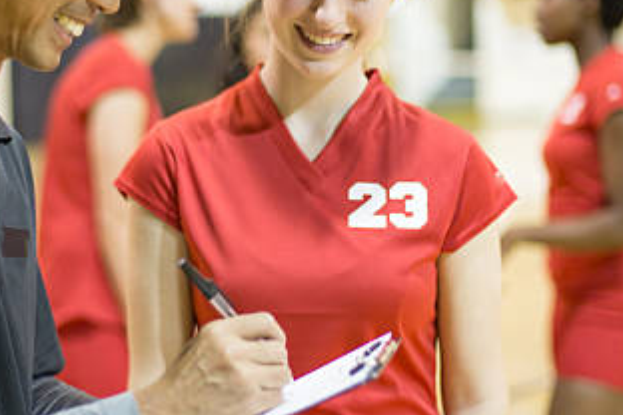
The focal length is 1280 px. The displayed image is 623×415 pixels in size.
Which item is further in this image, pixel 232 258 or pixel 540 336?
pixel 540 336

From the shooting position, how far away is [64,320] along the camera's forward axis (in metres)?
3.12

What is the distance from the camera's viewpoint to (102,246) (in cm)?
311

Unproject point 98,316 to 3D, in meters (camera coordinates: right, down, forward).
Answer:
(-0.52, 0.26, 3.11)

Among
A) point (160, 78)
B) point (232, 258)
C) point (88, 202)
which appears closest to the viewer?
point (232, 258)

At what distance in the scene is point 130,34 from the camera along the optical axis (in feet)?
10.7

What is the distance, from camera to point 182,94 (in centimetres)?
1465

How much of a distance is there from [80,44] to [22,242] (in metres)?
16.4

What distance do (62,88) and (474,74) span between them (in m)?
22.5

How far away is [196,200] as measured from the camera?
5.53 feet

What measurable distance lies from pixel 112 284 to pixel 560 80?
73.9 ft

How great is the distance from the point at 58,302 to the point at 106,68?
590 mm

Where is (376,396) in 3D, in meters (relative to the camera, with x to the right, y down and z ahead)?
(0.08, 0.24, 1.68)

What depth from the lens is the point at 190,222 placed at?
1663 millimetres

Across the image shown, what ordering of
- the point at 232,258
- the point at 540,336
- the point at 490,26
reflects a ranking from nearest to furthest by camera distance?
the point at 232,258, the point at 540,336, the point at 490,26

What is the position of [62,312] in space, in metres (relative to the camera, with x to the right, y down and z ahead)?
(-0.61, 0.26, 3.14)

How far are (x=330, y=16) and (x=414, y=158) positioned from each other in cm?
22

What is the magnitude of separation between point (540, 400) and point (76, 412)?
15.5ft

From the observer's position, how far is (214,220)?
5.47 ft

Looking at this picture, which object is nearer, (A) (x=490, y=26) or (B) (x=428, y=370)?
(B) (x=428, y=370)

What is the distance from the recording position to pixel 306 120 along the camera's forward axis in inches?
69.5

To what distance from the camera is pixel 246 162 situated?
172cm
